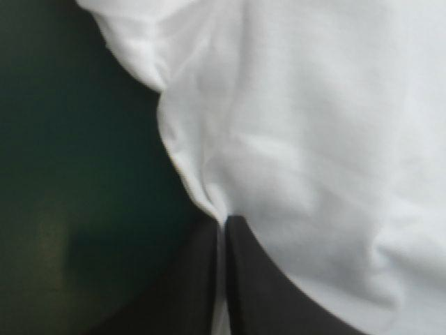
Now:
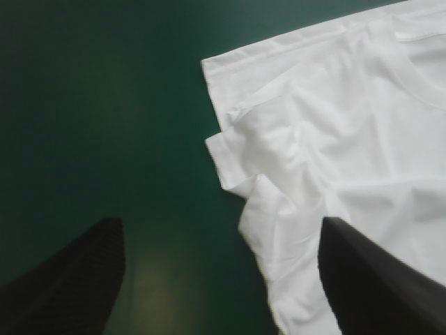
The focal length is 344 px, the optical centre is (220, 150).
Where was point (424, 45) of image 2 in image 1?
out of view
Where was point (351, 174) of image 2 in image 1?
out of view
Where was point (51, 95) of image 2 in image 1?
out of view
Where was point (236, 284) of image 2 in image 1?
out of view
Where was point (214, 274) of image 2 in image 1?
out of view
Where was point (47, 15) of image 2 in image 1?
out of view
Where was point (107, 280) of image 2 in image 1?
on the gripper
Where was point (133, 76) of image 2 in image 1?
out of view
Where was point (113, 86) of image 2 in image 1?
out of view
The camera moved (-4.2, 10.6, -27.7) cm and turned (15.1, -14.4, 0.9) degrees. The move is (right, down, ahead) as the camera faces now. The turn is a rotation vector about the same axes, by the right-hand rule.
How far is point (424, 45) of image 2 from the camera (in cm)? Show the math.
Match in image 1: out of view, so can't triangulate
Depth by eye ≈ 36.0 cm
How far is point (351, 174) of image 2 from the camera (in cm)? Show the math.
Match in image 1: out of view, so can't triangulate
Depth by eye ≈ 35.1 cm
